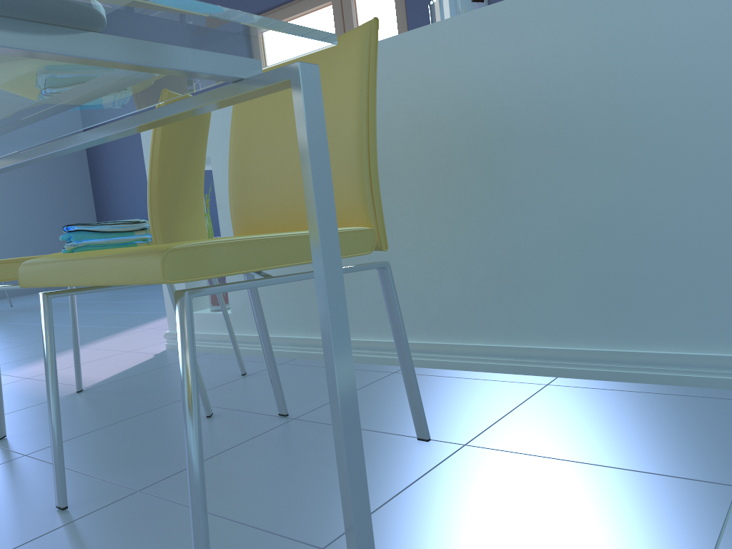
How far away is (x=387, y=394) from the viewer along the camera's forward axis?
1369 millimetres

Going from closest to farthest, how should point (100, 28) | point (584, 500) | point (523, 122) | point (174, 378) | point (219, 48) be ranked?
point (100, 28)
point (219, 48)
point (584, 500)
point (523, 122)
point (174, 378)

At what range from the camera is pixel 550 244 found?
1337 mm

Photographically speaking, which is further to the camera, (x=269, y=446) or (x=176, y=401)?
(x=176, y=401)

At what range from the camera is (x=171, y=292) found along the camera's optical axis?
132 cm

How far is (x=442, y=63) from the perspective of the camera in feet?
4.69

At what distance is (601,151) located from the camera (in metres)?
1.25

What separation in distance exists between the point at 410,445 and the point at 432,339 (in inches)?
20.3

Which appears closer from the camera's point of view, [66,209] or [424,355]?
[424,355]

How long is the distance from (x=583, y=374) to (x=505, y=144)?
20.2 inches

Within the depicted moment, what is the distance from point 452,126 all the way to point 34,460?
1096 mm

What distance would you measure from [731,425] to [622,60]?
680 millimetres

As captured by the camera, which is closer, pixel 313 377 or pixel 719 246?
pixel 719 246

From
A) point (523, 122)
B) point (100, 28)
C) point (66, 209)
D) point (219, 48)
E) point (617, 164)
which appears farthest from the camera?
point (66, 209)

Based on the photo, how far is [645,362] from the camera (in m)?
1.24

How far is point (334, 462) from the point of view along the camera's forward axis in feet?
3.35

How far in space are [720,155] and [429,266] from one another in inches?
25.7

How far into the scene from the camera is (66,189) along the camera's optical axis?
20.5 ft

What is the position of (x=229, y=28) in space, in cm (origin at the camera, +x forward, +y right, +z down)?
(60, -13, -23)

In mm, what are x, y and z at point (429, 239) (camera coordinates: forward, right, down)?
(1514, 153, -85)

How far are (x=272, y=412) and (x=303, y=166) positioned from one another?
80 centimetres

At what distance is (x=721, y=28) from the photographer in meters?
1.10

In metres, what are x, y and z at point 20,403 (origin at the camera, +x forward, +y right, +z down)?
(1.67, -0.91, 0.34)
